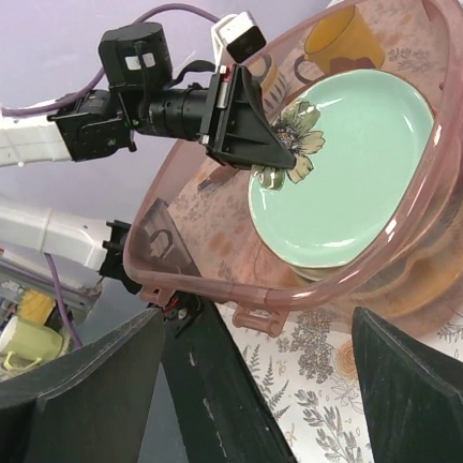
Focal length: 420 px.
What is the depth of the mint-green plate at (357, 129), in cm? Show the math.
Actual span ≈ 19.6 cm
Edges: (290, 262), (379, 71)
Apparent span = √((379 - 290)² + (262 - 71)²) = 211 px
Distance = focal length · actual span / apparent span = 420 · 19.6 / 211 = 39.0 cm
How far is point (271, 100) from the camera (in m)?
0.569
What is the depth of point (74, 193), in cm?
88.9
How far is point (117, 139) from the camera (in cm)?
48.4
